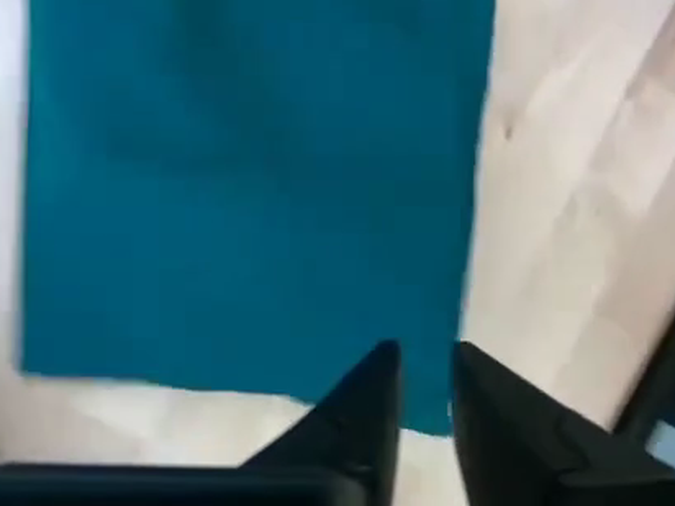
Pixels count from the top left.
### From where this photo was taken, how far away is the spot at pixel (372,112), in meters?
About 0.283 meters.

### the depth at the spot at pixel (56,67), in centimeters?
About 26.7 centimeters.

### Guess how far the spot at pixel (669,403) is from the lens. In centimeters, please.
About 31.2 centimeters.

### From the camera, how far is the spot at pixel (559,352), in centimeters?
About 30.3 centimeters.

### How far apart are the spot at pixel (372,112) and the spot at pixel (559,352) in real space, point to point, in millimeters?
About 176 millimeters.

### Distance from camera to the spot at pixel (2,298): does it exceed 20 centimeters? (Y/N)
Y.

